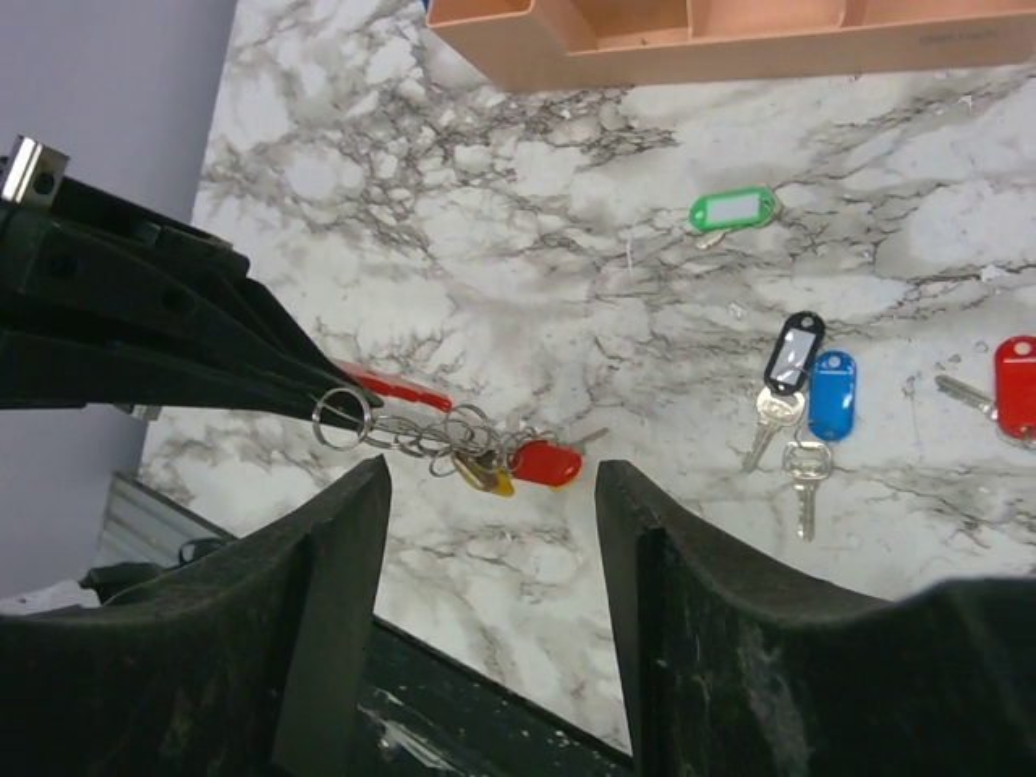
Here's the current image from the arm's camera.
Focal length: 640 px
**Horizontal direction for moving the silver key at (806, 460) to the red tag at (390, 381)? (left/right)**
left

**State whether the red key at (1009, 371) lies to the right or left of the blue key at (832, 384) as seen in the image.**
right

